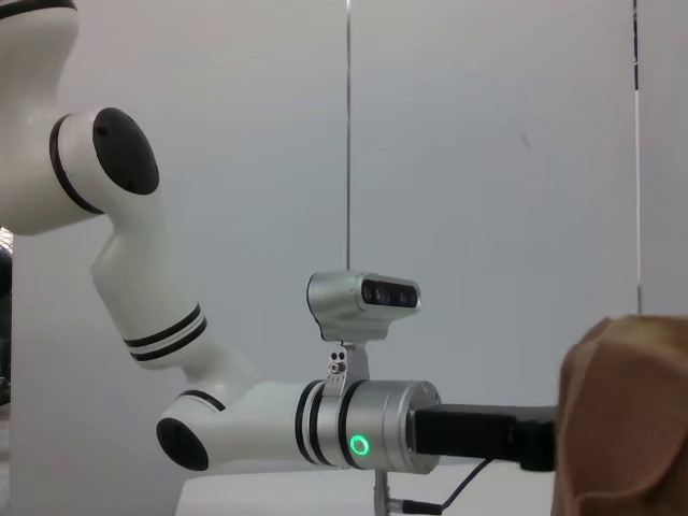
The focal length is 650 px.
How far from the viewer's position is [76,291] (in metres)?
0.771

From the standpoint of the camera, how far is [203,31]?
79.7 cm

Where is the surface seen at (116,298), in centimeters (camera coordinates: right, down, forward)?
(-17.5, 2.9, 49.0)

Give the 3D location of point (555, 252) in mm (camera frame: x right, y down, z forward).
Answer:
(274, -10, 877)

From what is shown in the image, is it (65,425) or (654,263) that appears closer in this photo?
(65,425)

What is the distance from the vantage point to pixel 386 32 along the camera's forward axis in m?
0.839

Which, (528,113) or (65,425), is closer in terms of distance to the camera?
(65,425)

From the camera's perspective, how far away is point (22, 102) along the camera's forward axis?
43.4 cm

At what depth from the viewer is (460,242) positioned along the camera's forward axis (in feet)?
2.800

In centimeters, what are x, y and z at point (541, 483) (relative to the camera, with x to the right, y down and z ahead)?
(22.8, 26.8, 78.7)

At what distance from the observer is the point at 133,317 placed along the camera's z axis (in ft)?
1.624

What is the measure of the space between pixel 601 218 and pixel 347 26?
424 millimetres

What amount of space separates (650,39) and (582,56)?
0.303 ft

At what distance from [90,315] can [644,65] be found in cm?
78.4

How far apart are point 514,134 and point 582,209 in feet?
0.450

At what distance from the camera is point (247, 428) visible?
1.671 ft

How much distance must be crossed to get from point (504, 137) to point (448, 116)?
81mm

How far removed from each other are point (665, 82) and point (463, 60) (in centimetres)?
26.8

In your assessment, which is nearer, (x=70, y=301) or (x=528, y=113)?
(x=70, y=301)

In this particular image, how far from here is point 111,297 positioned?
1.609 feet

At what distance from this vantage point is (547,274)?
87.4 cm
